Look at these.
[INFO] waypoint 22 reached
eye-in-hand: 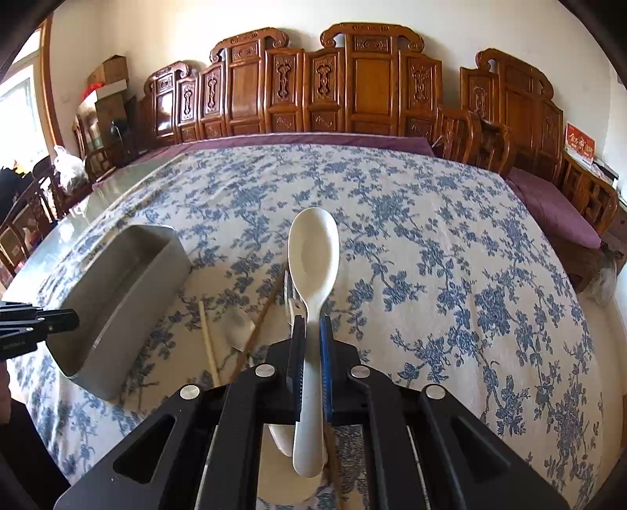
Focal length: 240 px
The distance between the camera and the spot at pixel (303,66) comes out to 0.954 m.
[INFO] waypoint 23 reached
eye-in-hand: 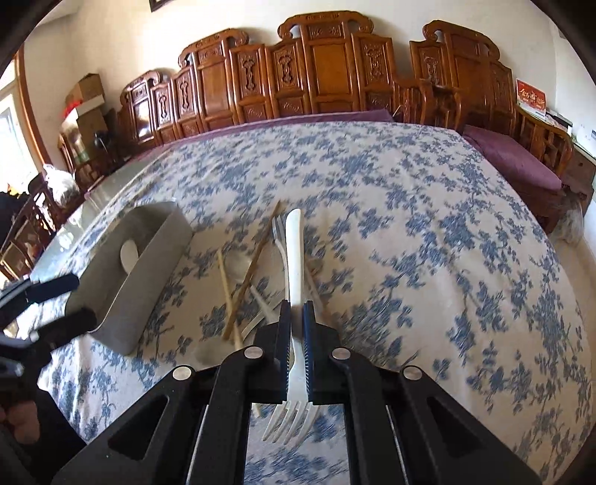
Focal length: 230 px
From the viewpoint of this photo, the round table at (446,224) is 0.246 m away.
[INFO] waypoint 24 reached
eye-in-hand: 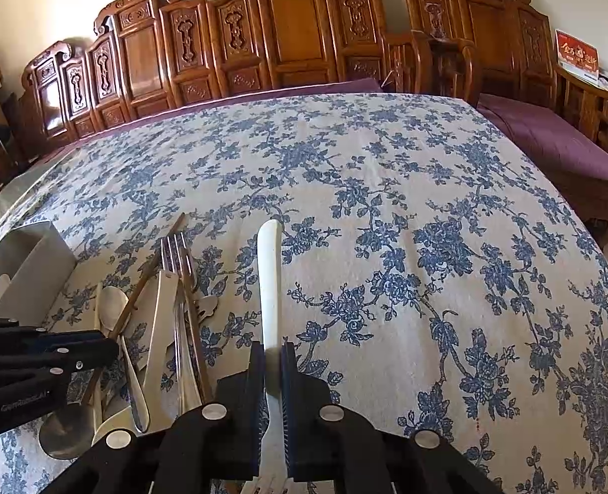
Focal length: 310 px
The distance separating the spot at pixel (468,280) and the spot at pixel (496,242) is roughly 0.059 m.
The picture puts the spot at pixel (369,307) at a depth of 0.193 m.
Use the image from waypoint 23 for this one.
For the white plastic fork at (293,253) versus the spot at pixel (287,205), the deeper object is the spot at pixel (287,205).
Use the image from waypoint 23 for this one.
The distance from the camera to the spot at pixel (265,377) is 0.072 m.
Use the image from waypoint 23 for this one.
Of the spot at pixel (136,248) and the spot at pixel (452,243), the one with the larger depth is the spot at pixel (136,248).
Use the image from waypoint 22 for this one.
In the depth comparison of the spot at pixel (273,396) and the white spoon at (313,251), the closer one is the spot at pixel (273,396).
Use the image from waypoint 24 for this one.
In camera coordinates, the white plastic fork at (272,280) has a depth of 0.137 m.
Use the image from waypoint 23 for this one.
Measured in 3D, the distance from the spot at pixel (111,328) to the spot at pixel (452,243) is 0.380 m.
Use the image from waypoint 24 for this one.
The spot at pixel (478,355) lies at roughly 0.156 m from the camera.
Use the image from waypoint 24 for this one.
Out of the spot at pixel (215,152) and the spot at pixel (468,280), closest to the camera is the spot at pixel (468,280).
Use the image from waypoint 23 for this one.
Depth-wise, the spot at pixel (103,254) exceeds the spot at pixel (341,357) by 0.171 m.
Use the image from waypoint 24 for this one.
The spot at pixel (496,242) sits 0.225 m from the camera.
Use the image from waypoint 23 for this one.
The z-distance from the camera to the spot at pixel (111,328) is 0.162 m.
